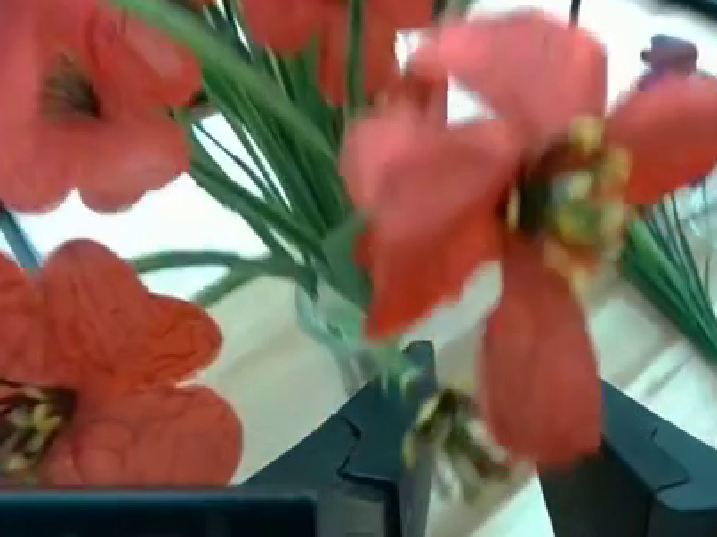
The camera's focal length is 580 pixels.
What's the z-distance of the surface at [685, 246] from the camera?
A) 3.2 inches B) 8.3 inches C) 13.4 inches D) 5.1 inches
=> C
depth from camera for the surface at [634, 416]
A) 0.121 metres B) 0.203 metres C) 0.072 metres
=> C
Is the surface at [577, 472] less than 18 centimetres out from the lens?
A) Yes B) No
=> A
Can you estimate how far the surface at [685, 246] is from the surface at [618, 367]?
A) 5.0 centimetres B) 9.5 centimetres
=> B
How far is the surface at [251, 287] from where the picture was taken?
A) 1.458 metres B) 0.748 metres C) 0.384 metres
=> C
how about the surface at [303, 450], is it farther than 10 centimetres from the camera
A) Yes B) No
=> B
